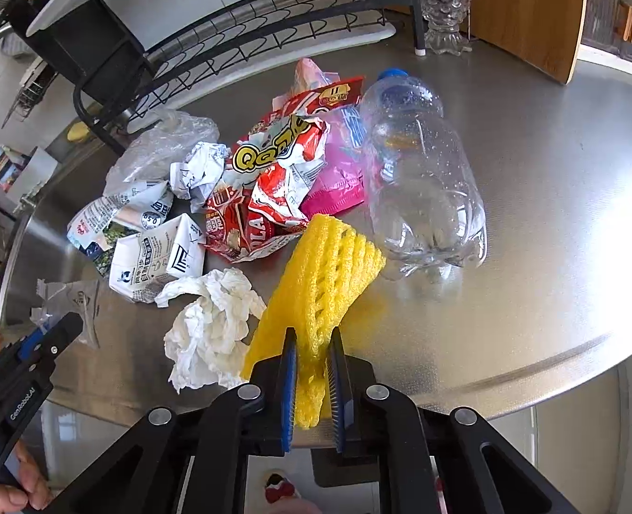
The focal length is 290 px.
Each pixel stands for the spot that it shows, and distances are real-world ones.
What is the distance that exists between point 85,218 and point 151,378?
0.150 metres

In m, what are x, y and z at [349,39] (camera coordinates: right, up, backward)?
(0.037, 0.232, -0.242)

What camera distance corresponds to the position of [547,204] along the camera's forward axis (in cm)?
14.9

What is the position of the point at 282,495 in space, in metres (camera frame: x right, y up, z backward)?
(-0.101, -0.759, -0.680)

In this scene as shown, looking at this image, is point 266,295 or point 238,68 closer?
point 266,295

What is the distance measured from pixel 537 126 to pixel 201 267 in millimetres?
300

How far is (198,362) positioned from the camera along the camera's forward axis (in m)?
0.143

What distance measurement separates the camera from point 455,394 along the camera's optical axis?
0.407ft

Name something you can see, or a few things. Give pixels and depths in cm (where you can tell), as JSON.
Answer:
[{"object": "clear plastic bottle", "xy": [422, 184]}, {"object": "pink packet", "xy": [343, 179], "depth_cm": 18.5}, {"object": "yellow foam net", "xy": [324, 268]}]

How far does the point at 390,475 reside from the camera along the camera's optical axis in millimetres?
46

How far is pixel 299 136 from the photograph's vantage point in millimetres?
148

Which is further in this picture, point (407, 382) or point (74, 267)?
point (74, 267)

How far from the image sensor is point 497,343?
0.128 meters

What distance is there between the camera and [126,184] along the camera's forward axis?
196 mm

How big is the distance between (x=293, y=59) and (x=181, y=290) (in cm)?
26.5

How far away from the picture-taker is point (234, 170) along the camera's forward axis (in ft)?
0.648

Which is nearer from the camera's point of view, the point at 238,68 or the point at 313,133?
the point at 313,133

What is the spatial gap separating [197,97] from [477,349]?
1.209ft
